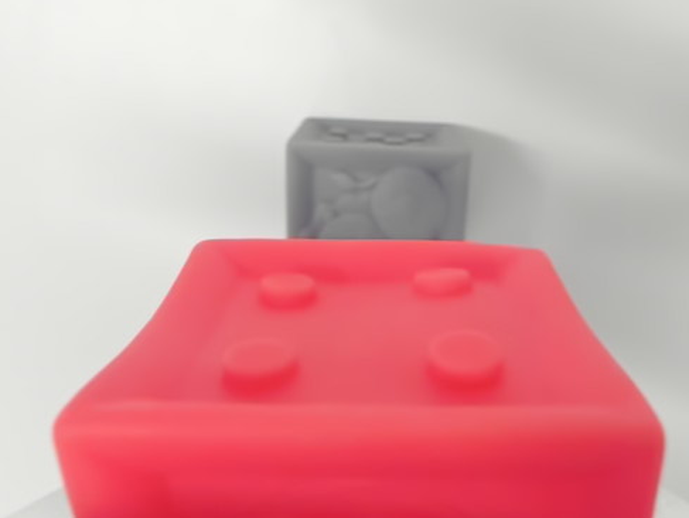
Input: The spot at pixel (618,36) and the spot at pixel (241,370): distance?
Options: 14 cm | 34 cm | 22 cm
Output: 22 cm
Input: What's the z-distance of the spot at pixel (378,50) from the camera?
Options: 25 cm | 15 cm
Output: 25 cm
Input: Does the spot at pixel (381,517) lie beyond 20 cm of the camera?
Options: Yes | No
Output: No
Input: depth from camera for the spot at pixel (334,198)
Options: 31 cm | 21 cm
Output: 21 cm
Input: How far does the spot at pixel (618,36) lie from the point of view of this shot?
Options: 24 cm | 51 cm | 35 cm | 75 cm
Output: 24 cm
